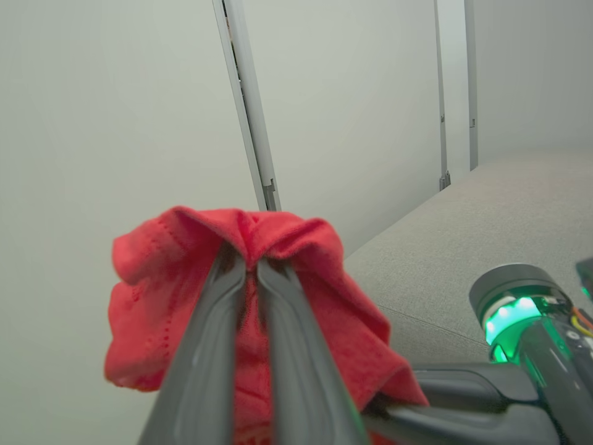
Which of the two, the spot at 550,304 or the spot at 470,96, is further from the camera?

spot at 470,96

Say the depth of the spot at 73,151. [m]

0.462

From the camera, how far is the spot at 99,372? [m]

0.542

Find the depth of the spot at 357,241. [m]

1.136

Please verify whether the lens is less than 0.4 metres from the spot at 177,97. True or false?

false

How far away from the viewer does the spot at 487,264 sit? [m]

0.522

